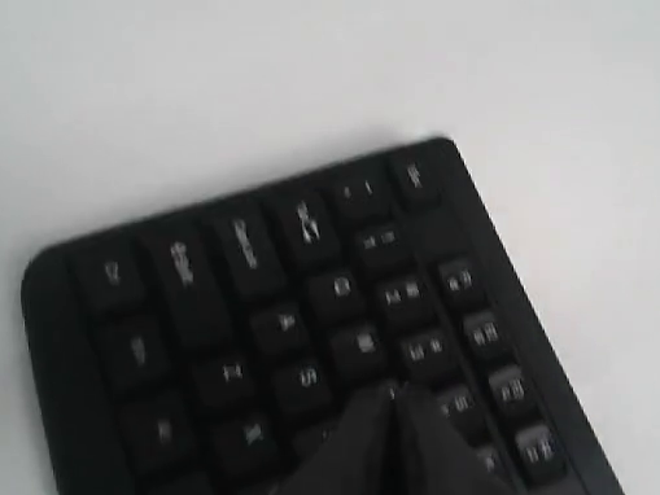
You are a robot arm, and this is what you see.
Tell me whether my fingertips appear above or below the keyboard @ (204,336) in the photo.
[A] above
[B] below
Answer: [B]
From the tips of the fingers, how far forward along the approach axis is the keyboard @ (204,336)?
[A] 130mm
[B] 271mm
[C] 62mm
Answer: [C]
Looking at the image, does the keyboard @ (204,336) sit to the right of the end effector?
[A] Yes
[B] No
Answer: [B]
